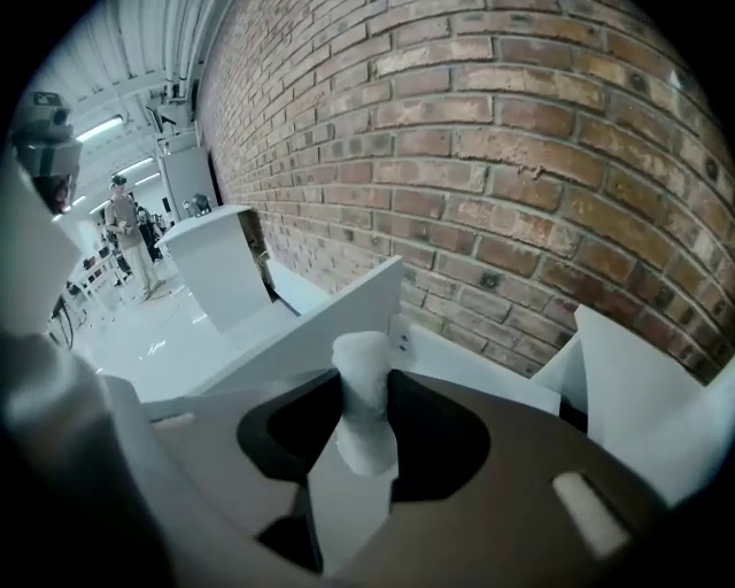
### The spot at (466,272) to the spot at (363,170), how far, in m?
0.331 metres

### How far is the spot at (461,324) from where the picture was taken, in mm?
400 millimetres

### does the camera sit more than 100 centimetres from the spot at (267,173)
No

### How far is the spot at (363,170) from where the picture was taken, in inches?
14.4 inches

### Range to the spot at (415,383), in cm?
7.8 centimetres

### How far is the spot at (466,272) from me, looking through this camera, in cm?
33.1 centimetres

